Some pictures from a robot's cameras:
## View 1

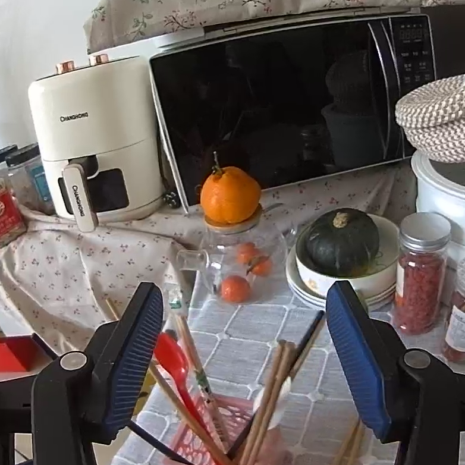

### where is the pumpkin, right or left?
right

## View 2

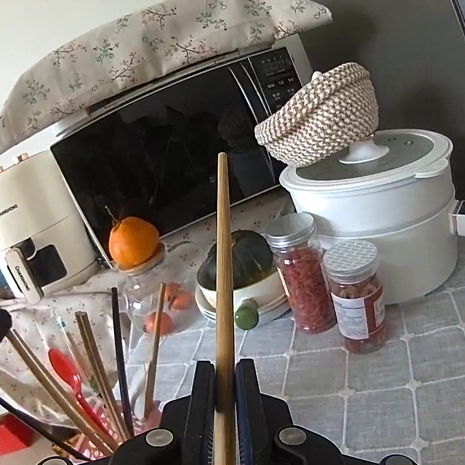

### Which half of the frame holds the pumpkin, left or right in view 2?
left

